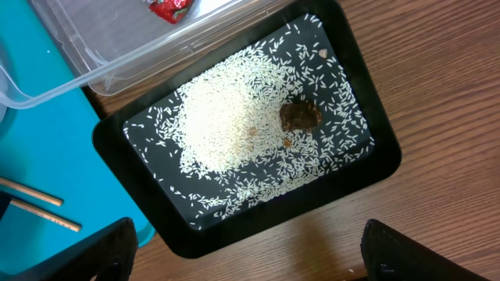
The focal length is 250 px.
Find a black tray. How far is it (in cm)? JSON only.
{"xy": [191, 243], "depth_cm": 31.6}
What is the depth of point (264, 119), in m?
0.28
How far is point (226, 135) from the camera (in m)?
0.29
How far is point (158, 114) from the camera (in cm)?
28.5
